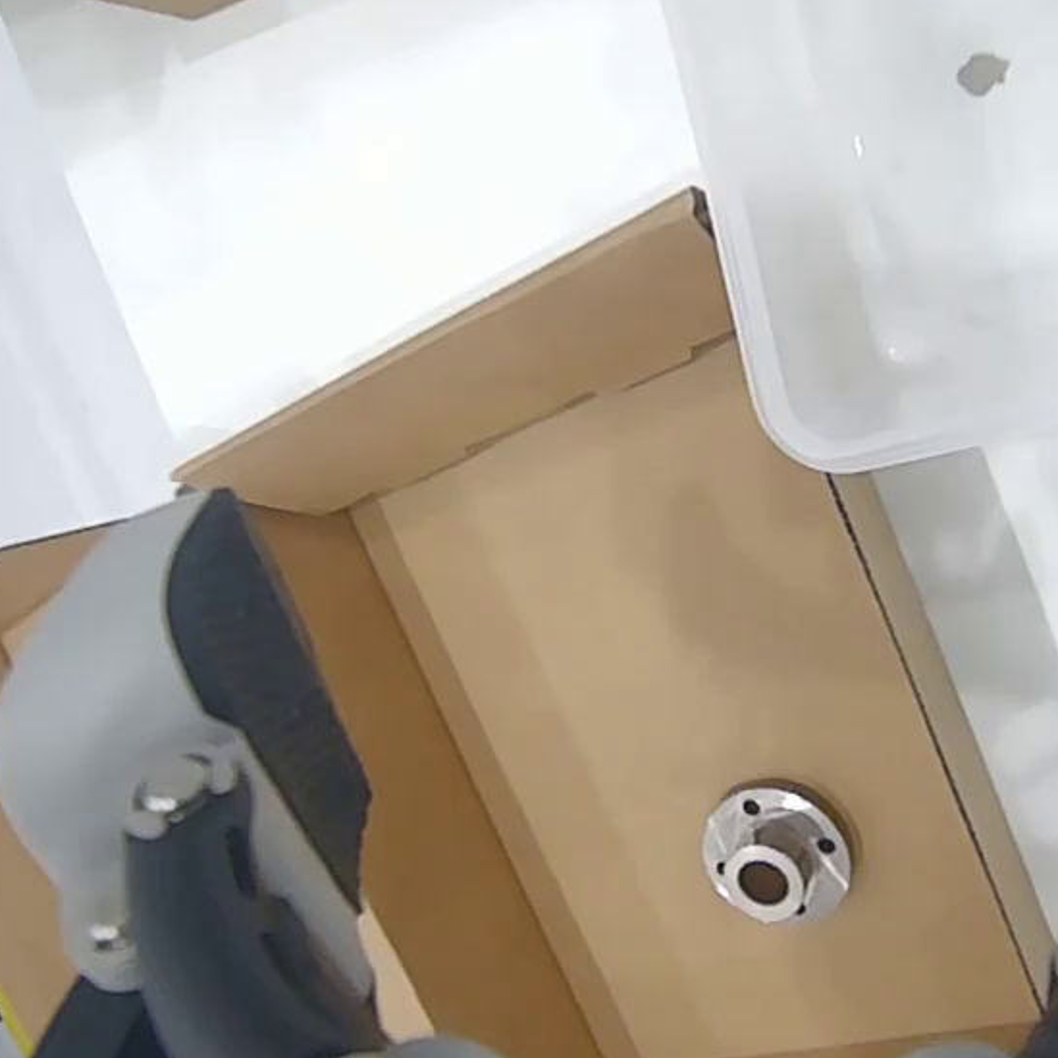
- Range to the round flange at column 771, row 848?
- 31.2 cm.
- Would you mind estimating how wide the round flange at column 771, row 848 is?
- 5.4 cm.
